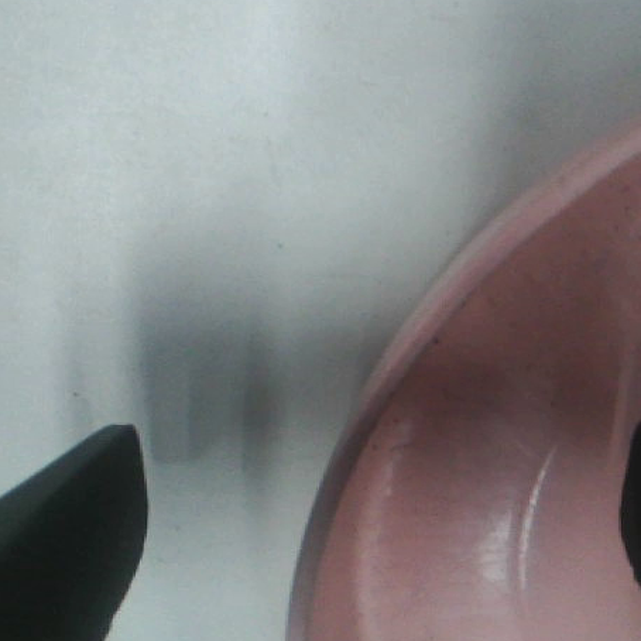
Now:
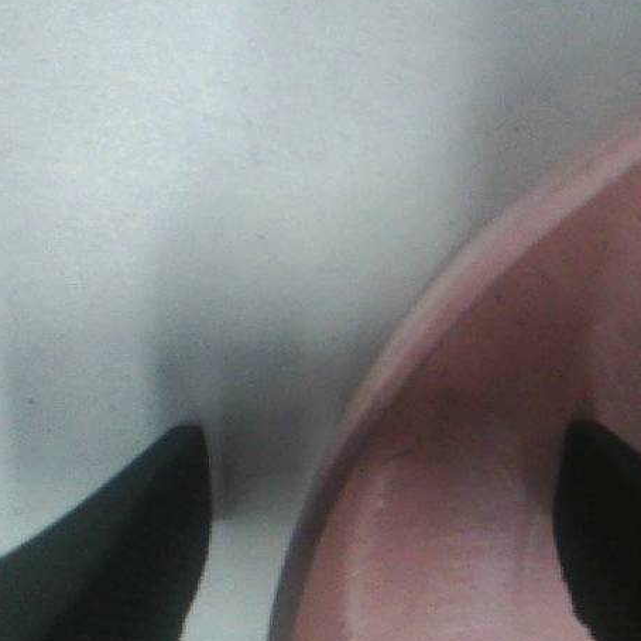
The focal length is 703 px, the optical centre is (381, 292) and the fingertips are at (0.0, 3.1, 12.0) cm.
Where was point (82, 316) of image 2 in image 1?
[120, 318]
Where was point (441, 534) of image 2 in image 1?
[443, 522]
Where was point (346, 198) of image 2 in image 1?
[357, 209]
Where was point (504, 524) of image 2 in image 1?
[499, 508]
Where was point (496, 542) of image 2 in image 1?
[492, 525]
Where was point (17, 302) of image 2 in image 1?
[64, 304]
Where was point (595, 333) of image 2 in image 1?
[581, 331]
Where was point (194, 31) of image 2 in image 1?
[222, 64]
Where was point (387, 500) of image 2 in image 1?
[394, 489]
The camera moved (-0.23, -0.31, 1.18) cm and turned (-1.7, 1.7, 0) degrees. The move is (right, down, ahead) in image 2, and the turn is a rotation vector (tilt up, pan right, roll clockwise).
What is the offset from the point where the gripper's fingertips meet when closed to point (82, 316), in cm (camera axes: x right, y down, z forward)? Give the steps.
Same point in image 1: (120, 318)
Lens distortion: small
With the camera's turn undone = (120, 318) rotated by (1.7, -1.7, 0) degrees = (96, 297)
Parallax in y = 297 - 316 = -19 px
Pixels from centre = 297 - 292 = 5 px
Depth = (focal length · move down - pixels from centre · move ahead) / parallax = (703 · (-0.31) - 5 · 1.18) / (-19) = (-217.93 - 5.9) / (-19) = -223.83 / (-19) = 11.8 cm
Right of the camera = (x - centre x) · depth / focal length = (82 - 381) · 11.8 / 703 = -5.0 cm
Down from the camera = (y - centre y) · depth / focal length = (316 - 292) · 11.8 / 703 = 0.4 cm
Offset = (right, down, depth) - fingertips = (-5.0, 0.4, 11.8) - (0.0, 3.1, 12.0) = (-5.0, -2.7, -0.2) cm
Would the fingertips close on that exact spot? no
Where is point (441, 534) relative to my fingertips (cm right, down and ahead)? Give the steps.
Same point in image 1: (443, 522)
Lens distortion: small
With the camera's turn undone = (443, 522) rotated by (1.7, -1.7, 0) degrees = (422, 499)
Parallax in y = 499 - 534 = -35 px
Pixels from centre = 499 - 292 = 207 px
Depth = (focal length · move down - pixels from centre · move ahead) / parallax = (703 · (-0.31) - 207 · 1.18) / (-35) = (-217.93 - 244.26) / (-35) = -462.19 / (-35) = 13.2 cm
Right of the camera = (x - centre x) · depth / focal length = (441 - 381) · 13.2 / 703 = 1.1 cm
Down from the camera = (y - centre y) · depth / focal length = (534 - 292) · 13.2 / 703 = 4.5 cm
Offset = (right, down, depth) - fingertips = (1.1, 4.5, 13.2) - (0.0, 3.1, 12.0) = (1.1, 1.4, 1.2) cm
Would the fingertips close on that exact spot? maybe
